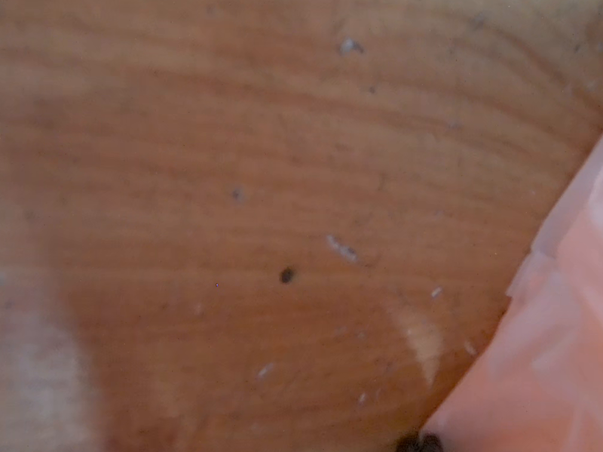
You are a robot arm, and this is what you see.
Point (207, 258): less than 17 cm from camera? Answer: yes
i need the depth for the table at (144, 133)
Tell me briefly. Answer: Looks like 6.4 cm.
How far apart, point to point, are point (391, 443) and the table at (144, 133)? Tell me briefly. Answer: Best guess: 7.7 cm.
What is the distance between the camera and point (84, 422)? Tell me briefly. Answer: Estimated at 7.7 cm.
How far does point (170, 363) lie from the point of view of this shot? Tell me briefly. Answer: Depth: 7.6 cm.
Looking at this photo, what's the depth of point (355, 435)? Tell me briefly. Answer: 8.8 cm, roughly.
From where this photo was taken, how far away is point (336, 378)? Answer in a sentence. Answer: I'd say 8.2 cm.
